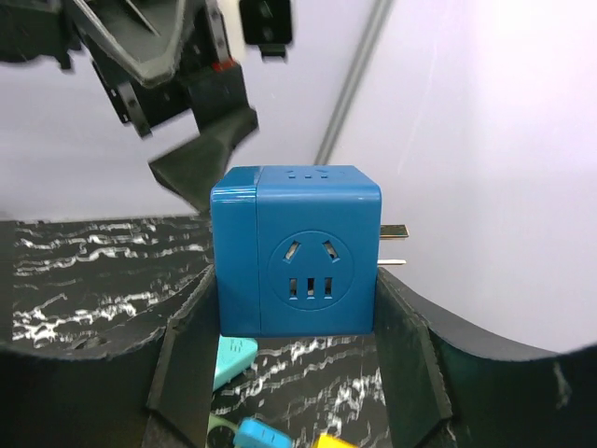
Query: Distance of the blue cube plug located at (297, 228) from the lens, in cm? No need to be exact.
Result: 13 cm.
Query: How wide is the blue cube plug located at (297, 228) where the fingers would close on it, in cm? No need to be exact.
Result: 6 cm.
